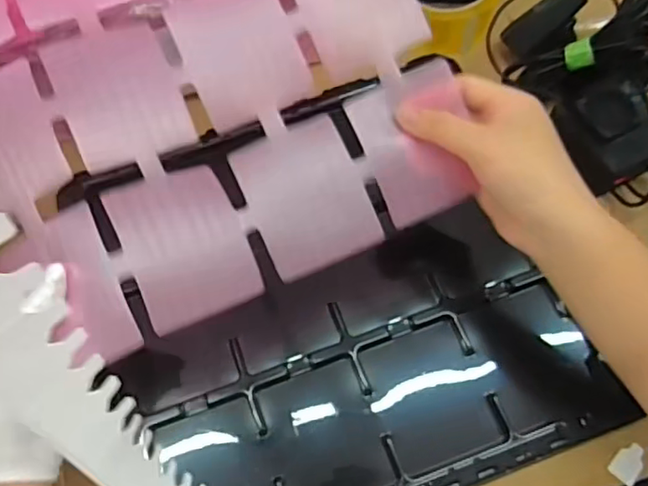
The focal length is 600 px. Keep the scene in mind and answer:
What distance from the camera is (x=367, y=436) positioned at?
1.425 ft

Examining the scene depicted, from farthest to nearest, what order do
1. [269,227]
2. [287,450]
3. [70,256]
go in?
[287,450] > [269,227] > [70,256]

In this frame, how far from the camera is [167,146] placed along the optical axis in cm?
36.9

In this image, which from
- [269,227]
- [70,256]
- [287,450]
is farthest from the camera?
[287,450]

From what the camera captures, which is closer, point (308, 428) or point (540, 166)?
point (540, 166)

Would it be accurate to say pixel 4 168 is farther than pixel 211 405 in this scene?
No

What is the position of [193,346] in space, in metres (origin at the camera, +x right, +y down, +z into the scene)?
(-0.130, 0.101, 0.586)

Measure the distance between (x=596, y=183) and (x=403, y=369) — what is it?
217 mm

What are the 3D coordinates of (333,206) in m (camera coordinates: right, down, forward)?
(0.005, -0.023, 0.382)

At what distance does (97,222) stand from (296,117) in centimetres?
14.2

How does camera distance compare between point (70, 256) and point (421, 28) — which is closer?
point (70, 256)

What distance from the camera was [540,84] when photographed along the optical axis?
551mm

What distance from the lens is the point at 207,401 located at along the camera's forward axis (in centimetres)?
44.3

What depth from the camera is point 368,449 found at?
43.0cm

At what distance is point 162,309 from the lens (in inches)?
13.41

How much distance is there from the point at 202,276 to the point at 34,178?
11.4 cm

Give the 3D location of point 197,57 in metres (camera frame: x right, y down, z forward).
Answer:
(-0.084, -0.121, 0.386)

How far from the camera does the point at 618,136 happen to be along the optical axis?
485 mm

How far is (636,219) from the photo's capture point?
20.47 inches

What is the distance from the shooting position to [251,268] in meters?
0.369

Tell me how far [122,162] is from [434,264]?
0.325 m

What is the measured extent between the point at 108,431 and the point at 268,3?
0.932ft

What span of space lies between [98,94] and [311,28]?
0.142m
